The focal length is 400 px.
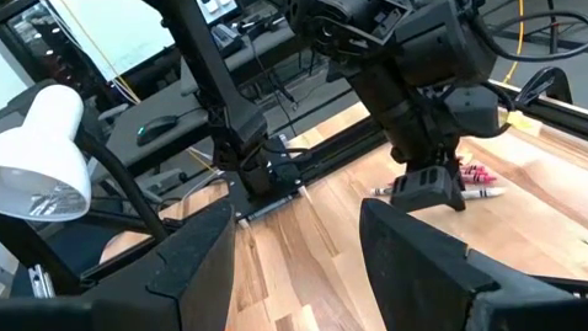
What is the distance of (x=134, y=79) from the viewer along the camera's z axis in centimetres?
308.9

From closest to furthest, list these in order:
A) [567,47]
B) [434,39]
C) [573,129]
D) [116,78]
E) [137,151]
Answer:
1. [434,39]
2. [573,129]
3. [137,151]
4. [567,47]
5. [116,78]

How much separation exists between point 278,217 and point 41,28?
131.70 inches

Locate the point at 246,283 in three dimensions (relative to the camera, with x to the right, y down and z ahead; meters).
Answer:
(-0.063, 0.154, 0.526)

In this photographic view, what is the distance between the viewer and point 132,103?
10.176ft

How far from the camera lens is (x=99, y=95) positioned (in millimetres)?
3161

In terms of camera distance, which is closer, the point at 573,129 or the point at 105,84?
the point at 573,129

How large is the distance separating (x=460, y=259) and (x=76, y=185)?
417mm

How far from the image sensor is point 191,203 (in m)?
0.776

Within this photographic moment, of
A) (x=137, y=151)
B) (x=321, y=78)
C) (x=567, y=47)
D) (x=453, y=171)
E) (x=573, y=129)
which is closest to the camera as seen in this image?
(x=453, y=171)

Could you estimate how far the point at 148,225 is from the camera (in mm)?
556

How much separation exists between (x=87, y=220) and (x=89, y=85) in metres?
3.045

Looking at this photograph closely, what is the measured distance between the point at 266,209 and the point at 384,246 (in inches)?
21.54

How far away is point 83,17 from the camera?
287.2cm

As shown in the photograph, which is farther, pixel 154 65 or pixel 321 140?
pixel 154 65

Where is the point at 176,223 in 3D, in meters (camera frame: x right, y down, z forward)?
(-0.193, 0.094, 0.642)

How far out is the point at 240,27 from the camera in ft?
3.843

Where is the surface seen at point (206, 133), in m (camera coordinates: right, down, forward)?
(-0.230, -0.083, 1.018)

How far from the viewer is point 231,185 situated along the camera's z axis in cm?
71.0

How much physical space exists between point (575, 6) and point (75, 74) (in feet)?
12.032

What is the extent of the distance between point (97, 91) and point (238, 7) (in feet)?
4.478

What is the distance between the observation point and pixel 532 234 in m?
0.405

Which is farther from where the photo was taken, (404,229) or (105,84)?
(105,84)
